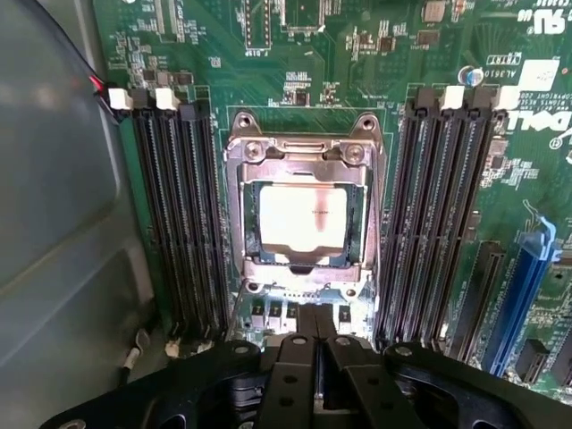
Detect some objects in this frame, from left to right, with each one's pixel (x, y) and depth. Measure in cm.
- black RAM slot: [145, 130], 16.7 cm
- black RAM slot: [170, 145], 17.1 cm
- black expansion slot: [176, 149], 17.3 cm
- black RAM slot: [189, 179], 17.7 cm
- black RAM slot: [202, 128], 16.5 cm
- green motherboard: [298, 66], 15.1 cm
- silver CPU: [305, 216], 17.5 cm
- black RAM slot: [400, 239], 18.0 cm
- black RAM slot: [411, 125], 15.3 cm
- black expansion slot: [415, 121], 15.2 cm
- black RAM slot: [419, 202], 17.0 cm
- black RAM slot: [441, 255], 18.2 cm
- black RAM slot: [447, 153], 15.7 cm
- black RAM slot: [454, 155], 15.8 cm
- cylindrical capacitor: [470, 76], 13.9 cm
- black expansion slot: [480, 121], 14.8 cm
- black expansion slot: [488, 264], 17.5 cm
- blue expansion slot: [539, 248], 16.2 cm

